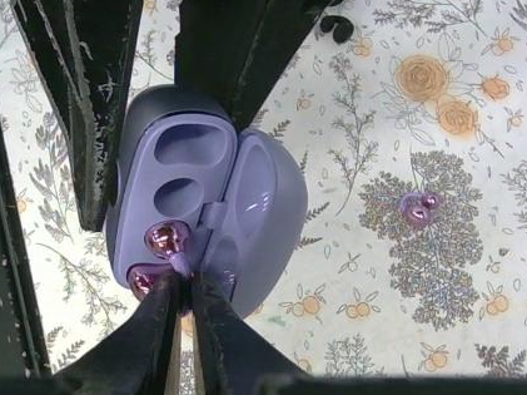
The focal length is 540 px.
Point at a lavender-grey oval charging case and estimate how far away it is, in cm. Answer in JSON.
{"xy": [208, 177], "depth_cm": 14.2}
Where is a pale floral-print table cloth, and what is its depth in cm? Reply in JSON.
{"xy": [513, 93], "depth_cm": 41.3}
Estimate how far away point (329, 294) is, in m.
0.393
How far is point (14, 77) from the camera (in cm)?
45.7
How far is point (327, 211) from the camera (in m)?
0.406
